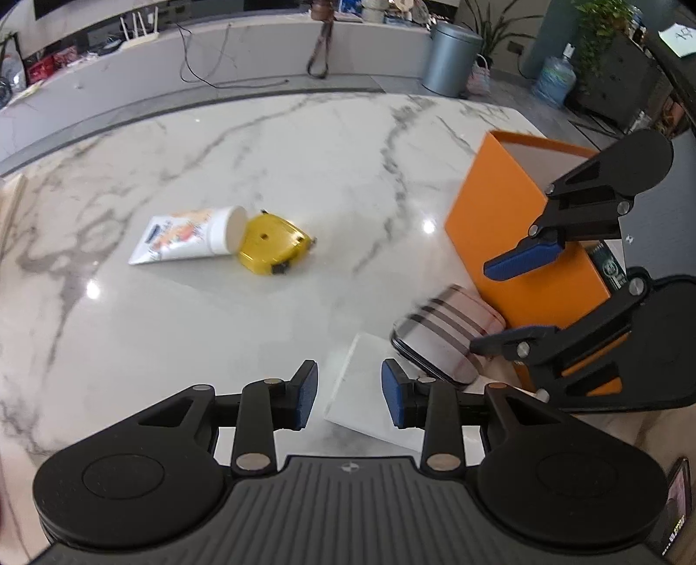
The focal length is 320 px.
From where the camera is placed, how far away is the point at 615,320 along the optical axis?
0.093 meters

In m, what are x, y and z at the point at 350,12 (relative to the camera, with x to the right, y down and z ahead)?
(0.001, -1.507, 1.277)

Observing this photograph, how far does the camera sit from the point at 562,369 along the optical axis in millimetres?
117

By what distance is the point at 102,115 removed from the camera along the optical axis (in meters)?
1.082

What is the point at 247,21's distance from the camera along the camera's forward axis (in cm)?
110.1

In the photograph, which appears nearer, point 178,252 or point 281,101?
point 178,252

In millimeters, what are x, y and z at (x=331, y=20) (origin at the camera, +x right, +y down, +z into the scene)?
(-89, -1306, 1166)

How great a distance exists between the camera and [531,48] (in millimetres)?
1662

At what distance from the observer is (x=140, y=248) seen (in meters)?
0.251

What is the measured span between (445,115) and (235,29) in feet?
4.153

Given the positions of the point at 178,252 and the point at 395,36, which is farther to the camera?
the point at 395,36

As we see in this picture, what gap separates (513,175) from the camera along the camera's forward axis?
20.6cm

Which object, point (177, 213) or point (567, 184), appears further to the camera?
point (177, 213)

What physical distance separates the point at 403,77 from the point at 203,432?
6.391ft

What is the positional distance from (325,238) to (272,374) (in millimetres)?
129

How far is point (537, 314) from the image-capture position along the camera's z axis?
0.210 m

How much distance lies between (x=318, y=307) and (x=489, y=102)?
1.912 metres
